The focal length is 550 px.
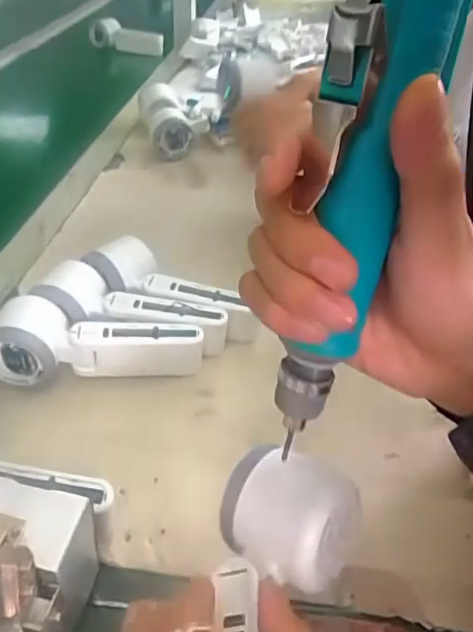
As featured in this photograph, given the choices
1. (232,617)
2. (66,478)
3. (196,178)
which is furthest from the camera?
(196,178)

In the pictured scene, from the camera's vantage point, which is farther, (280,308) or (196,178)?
(196,178)

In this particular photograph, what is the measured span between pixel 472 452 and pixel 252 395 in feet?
0.680

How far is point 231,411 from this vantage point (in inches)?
17.12

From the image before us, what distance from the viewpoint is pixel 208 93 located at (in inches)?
38.60

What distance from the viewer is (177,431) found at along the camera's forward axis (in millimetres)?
416

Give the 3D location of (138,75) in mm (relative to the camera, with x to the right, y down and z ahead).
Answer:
(-224, -548, 1206)

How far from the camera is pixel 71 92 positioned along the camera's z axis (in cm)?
119.3

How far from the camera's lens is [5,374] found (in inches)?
16.85

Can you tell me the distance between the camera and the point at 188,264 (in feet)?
1.881

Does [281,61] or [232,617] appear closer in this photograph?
[232,617]

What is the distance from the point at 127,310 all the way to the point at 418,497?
0.835 feet

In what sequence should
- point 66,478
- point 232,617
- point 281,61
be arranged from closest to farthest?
point 232,617, point 66,478, point 281,61

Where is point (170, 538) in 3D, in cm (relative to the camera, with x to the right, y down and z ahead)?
(-4.2, 13.8, 35.9)

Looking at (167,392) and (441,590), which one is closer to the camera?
(441,590)

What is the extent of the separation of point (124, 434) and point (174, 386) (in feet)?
0.191

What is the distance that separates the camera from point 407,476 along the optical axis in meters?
0.398

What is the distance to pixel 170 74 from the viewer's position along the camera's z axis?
3.723ft

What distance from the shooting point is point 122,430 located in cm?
41.1

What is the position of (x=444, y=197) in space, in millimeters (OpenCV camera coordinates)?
(71, -41, 187)

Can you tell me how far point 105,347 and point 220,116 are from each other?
47.5 cm

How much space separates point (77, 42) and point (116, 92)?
171 mm

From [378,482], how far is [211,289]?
20.3cm
